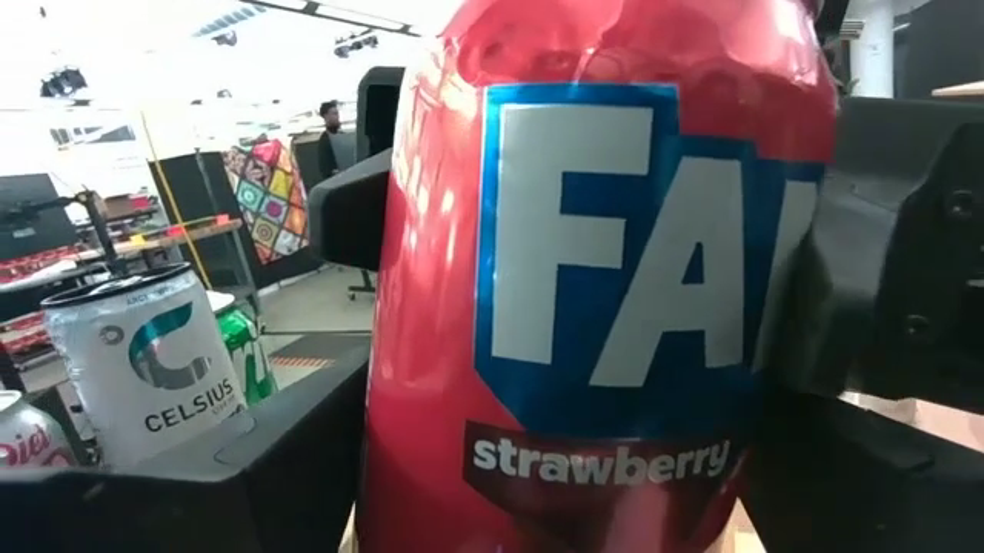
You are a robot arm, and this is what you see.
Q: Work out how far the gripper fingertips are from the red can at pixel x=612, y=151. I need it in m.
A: 0.061 meters
